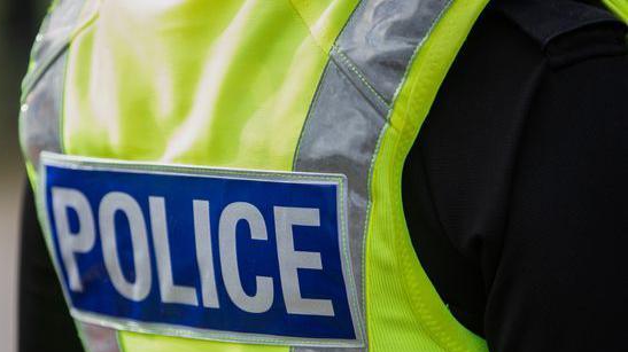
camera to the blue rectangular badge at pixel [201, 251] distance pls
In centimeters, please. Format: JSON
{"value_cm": 158.1}

